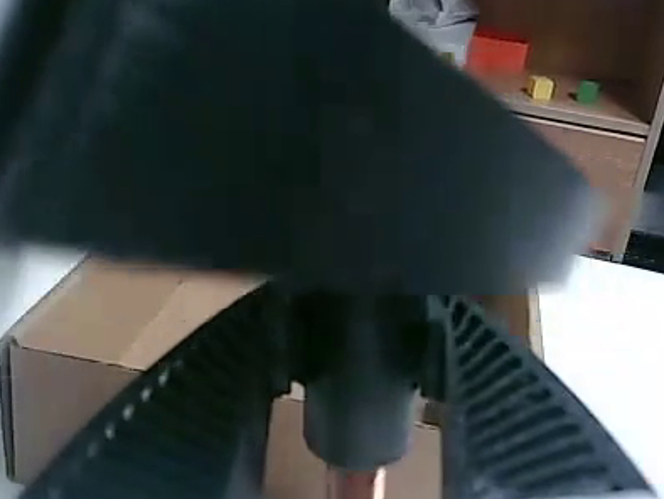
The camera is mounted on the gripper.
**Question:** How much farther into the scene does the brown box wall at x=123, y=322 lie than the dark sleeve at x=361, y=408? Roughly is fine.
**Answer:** 150 mm

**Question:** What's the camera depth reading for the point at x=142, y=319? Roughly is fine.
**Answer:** 295 mm

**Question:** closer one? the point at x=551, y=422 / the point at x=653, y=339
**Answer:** The point at x=551, y=422

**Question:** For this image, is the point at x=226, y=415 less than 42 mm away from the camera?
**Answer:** No

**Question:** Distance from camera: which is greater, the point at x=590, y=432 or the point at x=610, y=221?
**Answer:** The point at x=610, y=221

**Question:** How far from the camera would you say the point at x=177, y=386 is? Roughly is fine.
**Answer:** 106 mm

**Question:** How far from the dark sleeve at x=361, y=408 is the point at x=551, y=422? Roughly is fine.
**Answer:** 39 mm

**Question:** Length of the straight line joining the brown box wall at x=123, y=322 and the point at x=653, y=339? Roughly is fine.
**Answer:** 221 mm

